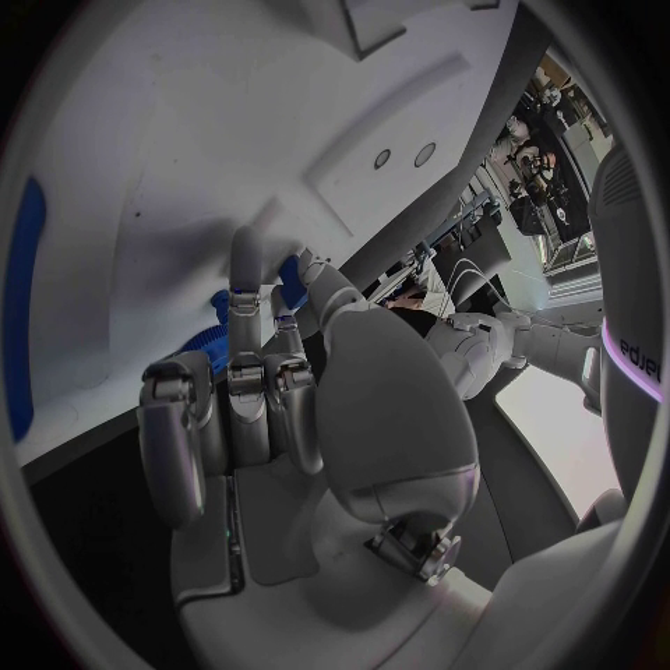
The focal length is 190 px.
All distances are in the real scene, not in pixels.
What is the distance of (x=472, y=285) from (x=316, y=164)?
4.722 ft

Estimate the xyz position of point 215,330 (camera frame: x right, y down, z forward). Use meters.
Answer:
(-0.096, -0.003, 0.141)

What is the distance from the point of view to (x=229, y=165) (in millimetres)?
52

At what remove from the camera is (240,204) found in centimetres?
7.0

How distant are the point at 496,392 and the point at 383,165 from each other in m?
2.77

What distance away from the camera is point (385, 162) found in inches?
3.83

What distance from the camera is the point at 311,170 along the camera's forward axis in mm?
80

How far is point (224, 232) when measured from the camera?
0.08 meters

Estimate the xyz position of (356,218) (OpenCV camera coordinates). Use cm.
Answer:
(2.2, -7.7, 14.3)

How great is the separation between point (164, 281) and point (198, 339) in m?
0.07

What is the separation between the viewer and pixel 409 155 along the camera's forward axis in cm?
10.1

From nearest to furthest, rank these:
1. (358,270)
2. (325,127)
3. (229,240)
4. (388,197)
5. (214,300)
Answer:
(325,127)
(229,240)
(214,300)
(388,197)
(358,270)

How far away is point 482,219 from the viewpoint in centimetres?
97.7

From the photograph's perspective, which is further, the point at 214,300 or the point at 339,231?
the point at 339,231

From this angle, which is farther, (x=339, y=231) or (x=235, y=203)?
(x=339, y=231)

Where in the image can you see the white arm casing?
[560, 349]

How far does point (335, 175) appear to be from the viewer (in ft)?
0.28

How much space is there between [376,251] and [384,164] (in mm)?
235
